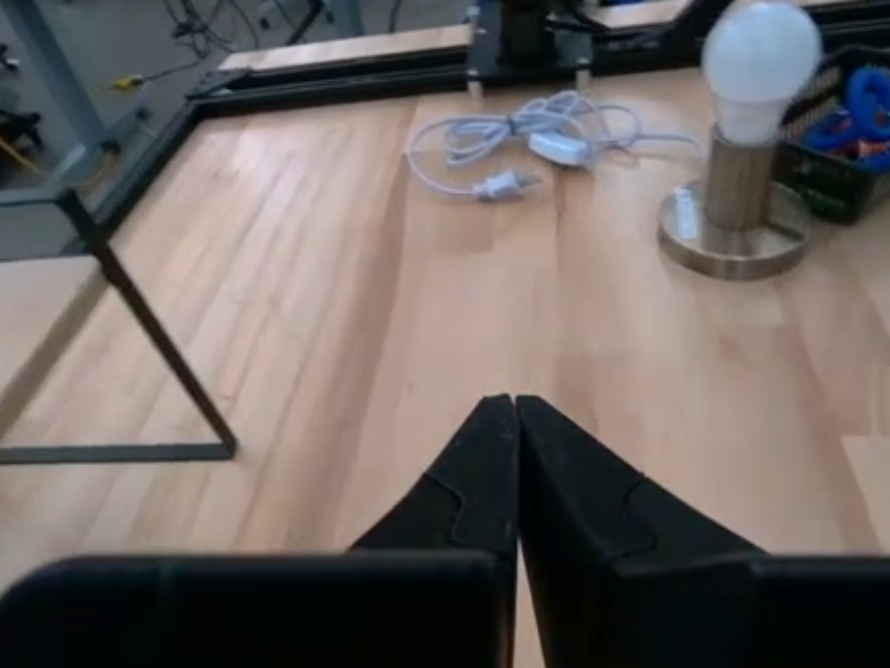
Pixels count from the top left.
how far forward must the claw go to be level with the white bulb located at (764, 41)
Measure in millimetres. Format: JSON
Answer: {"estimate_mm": 286}
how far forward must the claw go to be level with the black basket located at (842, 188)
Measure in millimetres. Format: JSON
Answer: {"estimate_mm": 332}
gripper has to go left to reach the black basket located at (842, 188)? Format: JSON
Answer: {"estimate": false}
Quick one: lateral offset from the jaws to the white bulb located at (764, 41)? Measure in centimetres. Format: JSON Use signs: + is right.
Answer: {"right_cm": 15.5}
